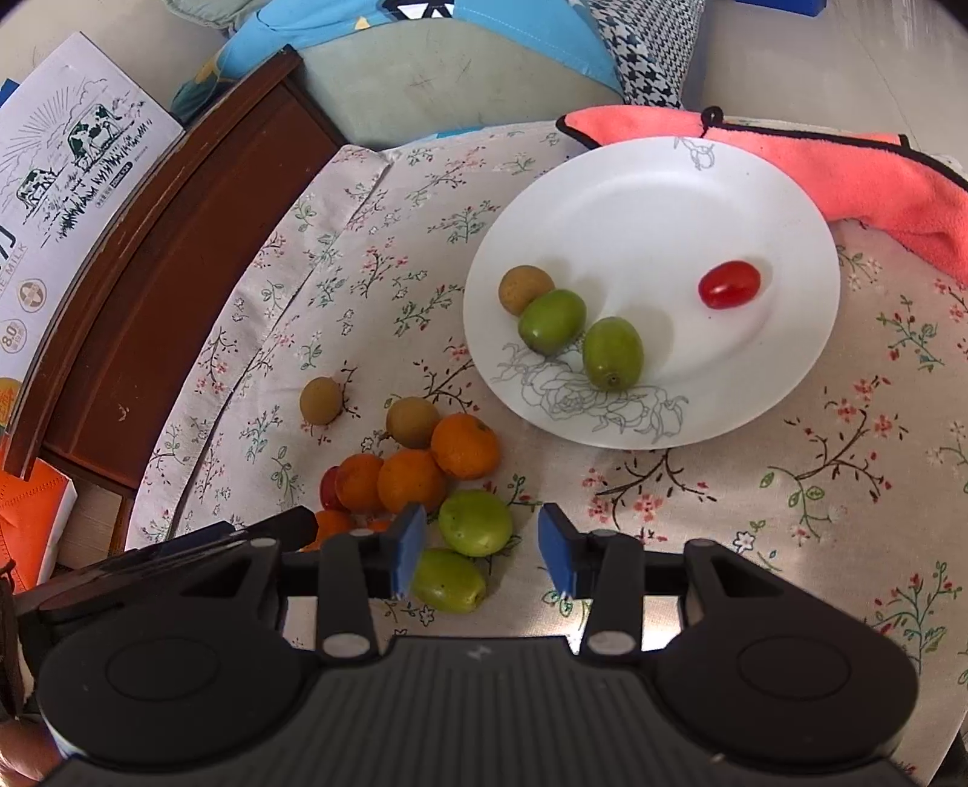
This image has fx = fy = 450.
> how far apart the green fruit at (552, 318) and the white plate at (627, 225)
85 millimeters.
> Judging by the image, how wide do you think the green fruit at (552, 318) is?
34 millimeters.
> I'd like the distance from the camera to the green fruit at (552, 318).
204 millimeters.
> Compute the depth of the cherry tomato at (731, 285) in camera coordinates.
172 millimeters.
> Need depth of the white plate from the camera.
233 millimeters.
